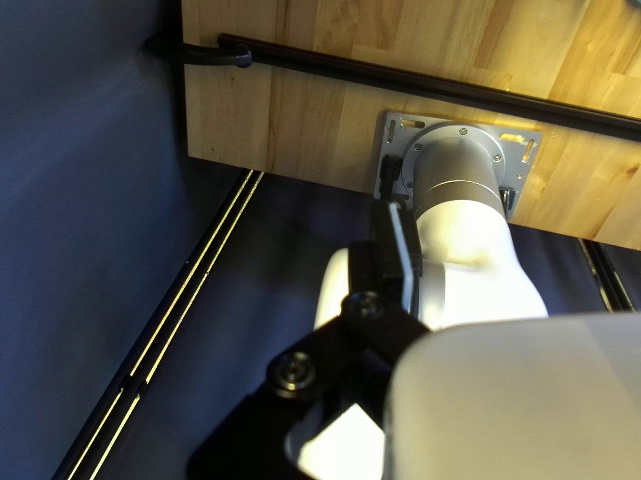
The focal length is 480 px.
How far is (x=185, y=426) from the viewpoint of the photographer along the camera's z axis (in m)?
0.642

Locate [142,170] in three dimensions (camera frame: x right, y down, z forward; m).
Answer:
(-0.214, -0.084, 0.576)

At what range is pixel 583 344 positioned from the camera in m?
0.074

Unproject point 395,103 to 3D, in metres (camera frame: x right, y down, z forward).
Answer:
(0.087, -0.160, 0.549)

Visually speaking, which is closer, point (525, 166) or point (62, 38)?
point (62, 38)

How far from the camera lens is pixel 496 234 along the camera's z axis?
39.2 cm

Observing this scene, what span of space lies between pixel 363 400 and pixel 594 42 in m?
0.517

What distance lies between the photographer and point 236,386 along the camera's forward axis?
693mm

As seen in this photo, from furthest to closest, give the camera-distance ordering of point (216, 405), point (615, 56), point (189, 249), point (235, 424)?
point (189, 249) → point (216, 405) → point (615, 56) → point (235, 424)

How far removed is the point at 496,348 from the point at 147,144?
56.9cm

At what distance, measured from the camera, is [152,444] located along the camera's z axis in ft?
2.033

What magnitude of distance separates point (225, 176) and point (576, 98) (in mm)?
598

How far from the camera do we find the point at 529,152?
553 mm

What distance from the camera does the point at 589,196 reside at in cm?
57.7

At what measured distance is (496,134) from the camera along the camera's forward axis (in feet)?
1.779

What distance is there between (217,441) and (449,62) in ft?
1.681

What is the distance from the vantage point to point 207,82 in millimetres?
574

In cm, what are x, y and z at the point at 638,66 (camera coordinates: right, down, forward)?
(33.2, -18.1, 48.3)

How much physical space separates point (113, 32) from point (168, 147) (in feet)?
0.624

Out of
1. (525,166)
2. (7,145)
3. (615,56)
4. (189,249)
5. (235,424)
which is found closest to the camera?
(235,424)

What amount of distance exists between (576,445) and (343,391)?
5.1cm

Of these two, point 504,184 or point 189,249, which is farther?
point 189,249

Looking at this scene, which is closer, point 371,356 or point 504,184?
point 371,356
